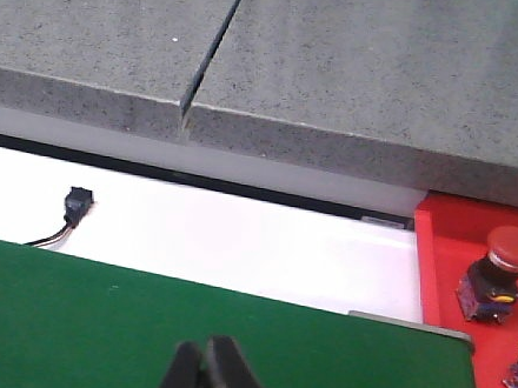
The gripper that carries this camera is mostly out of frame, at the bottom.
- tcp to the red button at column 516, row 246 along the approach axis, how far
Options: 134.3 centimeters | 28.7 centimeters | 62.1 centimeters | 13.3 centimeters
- 28.7 centimeters
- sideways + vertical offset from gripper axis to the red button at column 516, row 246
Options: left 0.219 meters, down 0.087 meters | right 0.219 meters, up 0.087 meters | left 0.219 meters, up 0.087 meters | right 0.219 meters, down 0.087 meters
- right 0.219 meters, down 0.087 meters
